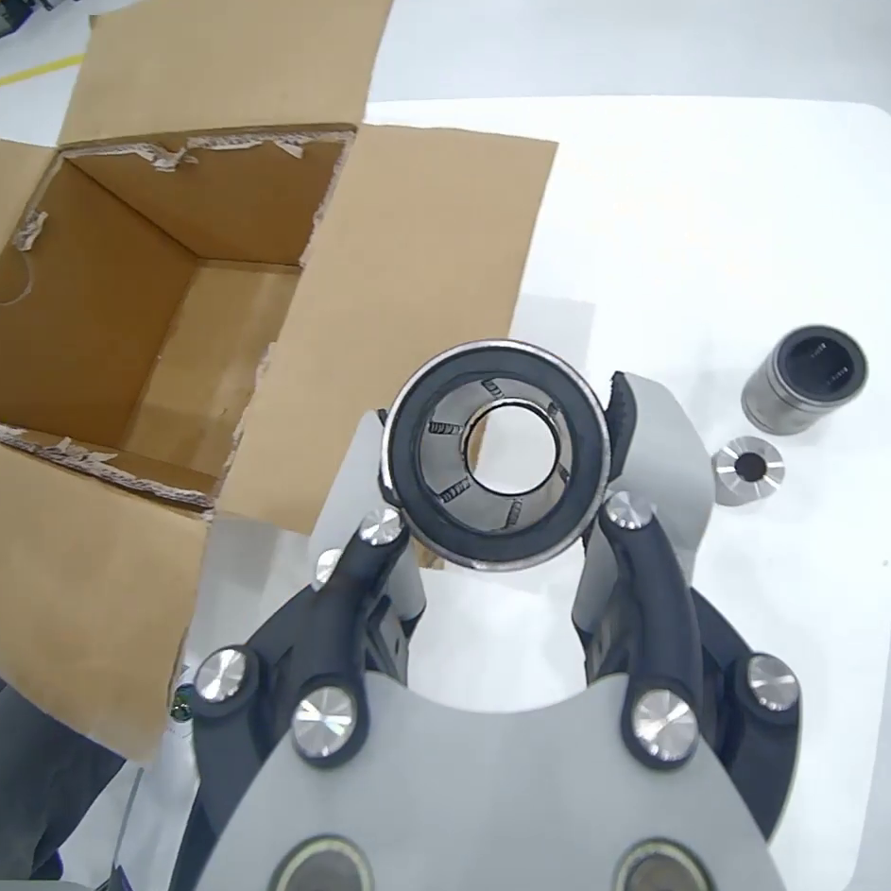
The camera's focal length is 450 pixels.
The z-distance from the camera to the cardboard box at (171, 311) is 0.458 m.
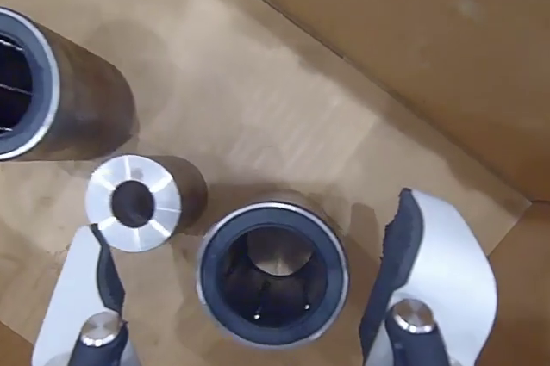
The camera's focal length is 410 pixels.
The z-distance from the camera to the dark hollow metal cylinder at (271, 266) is 0.204 m.
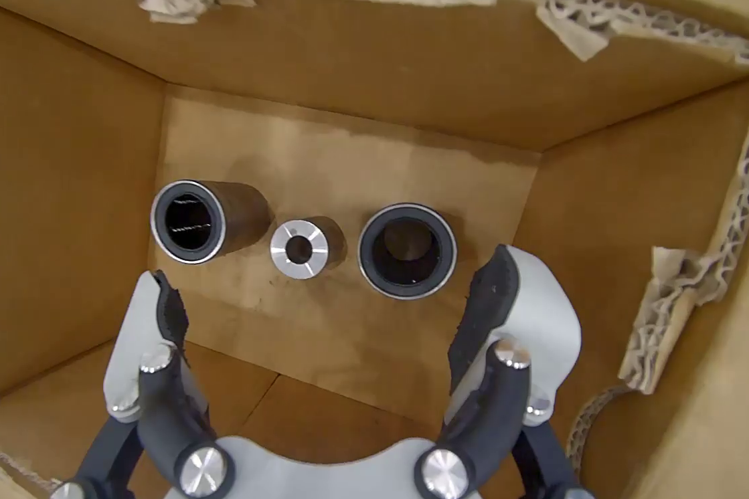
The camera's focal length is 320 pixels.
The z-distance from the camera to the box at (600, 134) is 0.135 m.
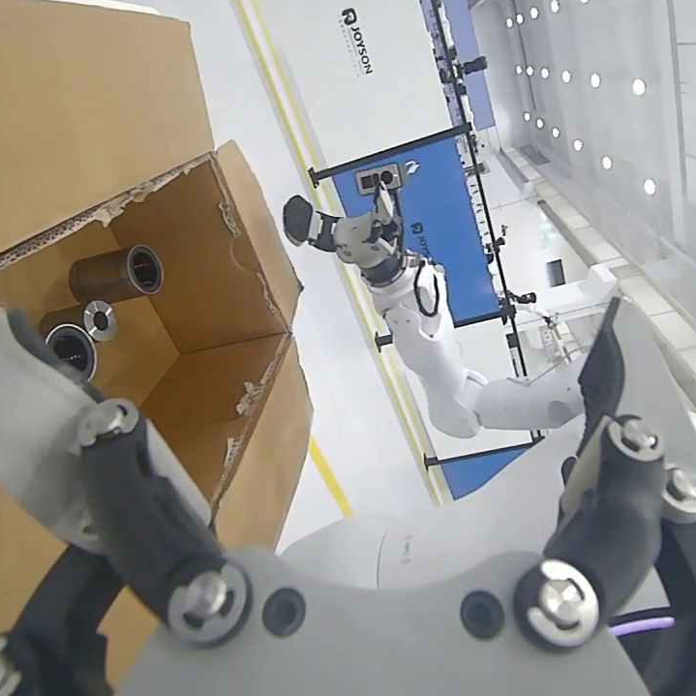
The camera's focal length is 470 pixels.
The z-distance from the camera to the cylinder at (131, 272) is 0.454 m.
